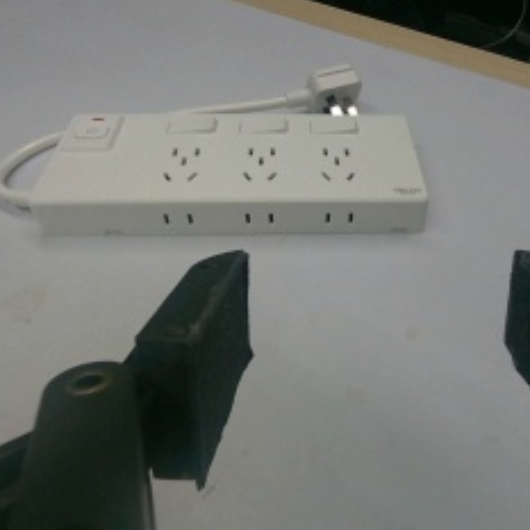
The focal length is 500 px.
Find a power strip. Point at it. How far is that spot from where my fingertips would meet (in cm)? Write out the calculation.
Where the fingertips would meet: at (372, 294), depth ≈ 11.2 cm
Power strip: at (151, 174), depth ≈ 27.4 cm
Forward = object depth - fingertip depth = 27.4 - 11.2 = 16.2 cm
Right of the fingertips ≈ -11.0 cm
Down from the fingertips ≈ -5.5 cm
Total distance = sqrt(forward^2 + right^2 + down^2) = sqrt(16.2^2 + (-11.0)^2 + (-5.5)^2) = 20.3 cm
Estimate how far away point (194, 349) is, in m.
0.069
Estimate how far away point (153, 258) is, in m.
0.264
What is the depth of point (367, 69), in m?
0.419
